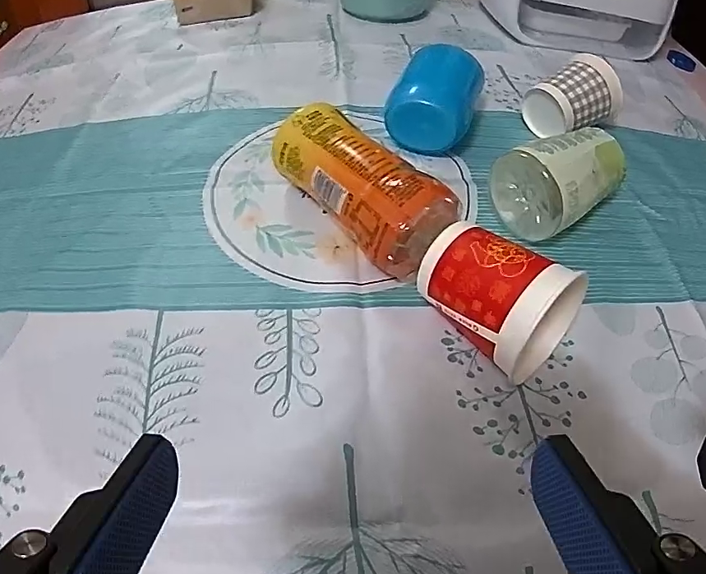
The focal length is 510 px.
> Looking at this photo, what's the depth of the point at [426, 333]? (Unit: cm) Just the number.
29.6
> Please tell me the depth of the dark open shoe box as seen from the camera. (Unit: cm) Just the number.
Not in view.
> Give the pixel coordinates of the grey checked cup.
[575, 93]
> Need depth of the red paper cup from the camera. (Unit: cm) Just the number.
24.6
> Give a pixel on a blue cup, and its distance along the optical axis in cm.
[433, 99], 36.7 centimeters
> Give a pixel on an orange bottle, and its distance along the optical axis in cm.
[366, 186], 29.2 centimeters
